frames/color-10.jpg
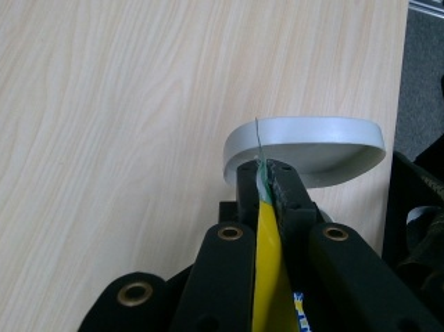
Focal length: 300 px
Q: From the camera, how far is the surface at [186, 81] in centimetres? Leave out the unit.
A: 32.0
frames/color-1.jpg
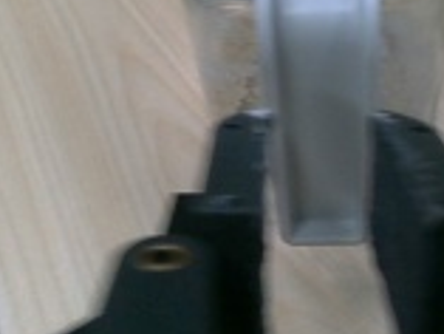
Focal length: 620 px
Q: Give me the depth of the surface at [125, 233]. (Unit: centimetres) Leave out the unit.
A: 18.7
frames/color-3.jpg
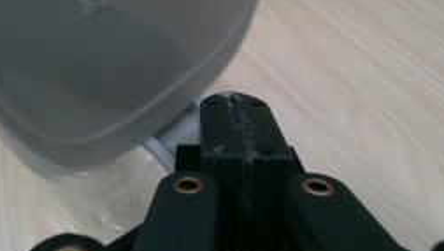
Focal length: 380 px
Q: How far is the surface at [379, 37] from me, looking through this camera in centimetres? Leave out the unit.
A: 26.2
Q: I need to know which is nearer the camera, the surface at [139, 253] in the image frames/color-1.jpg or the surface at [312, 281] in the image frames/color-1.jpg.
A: surface at [139, 253] in the image frames/color-1.jpg
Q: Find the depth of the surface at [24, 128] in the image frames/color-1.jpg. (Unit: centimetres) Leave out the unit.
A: 22.0
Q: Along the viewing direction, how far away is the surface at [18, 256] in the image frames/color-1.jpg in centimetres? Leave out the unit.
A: 18.9
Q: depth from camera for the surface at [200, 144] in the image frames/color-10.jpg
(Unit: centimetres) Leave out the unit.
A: 30.3
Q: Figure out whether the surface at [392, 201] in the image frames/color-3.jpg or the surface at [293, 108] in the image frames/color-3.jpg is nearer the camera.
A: surface at [392, 201] in the image frames/color-3.jpg
